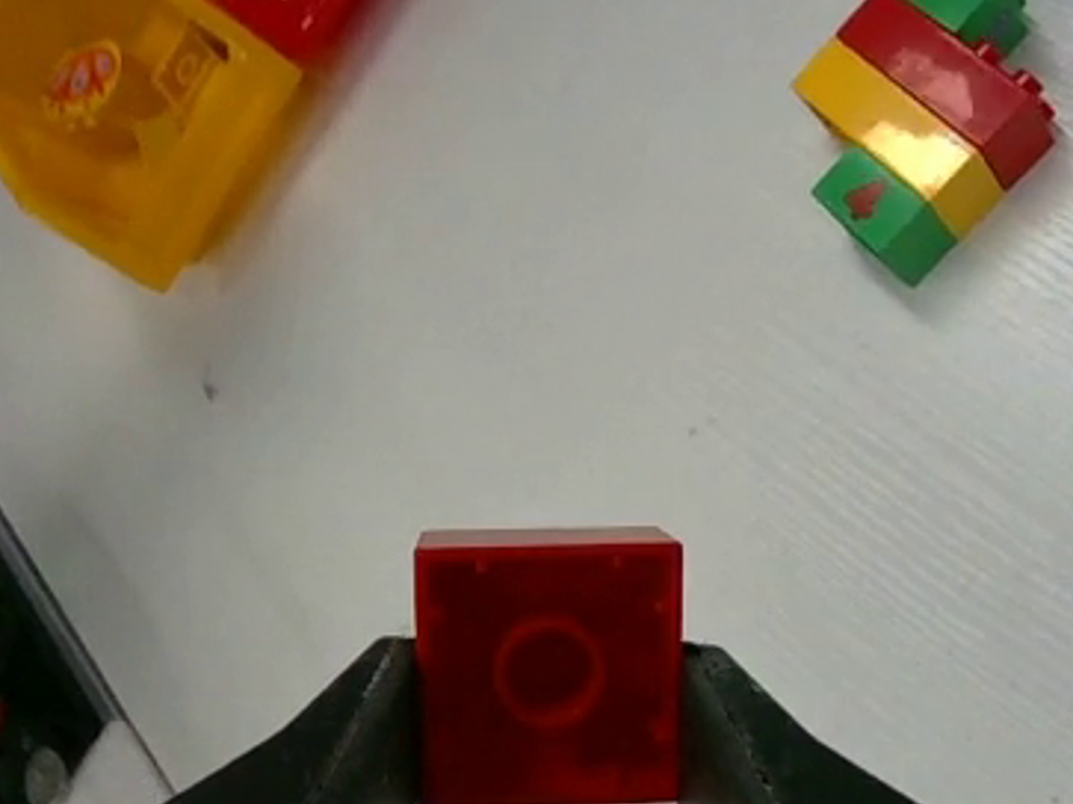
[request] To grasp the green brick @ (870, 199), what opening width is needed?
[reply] That'd be about 1.9 cm.
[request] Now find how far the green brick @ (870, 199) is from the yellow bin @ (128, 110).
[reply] It comes to 39.8 cm.
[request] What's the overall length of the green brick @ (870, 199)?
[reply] Estimated 4.1 cm.
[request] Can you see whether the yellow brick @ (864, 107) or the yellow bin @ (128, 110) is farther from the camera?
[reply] My answer is the yellow bin.
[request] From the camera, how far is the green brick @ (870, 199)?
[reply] Estimated at 33.3 cm.
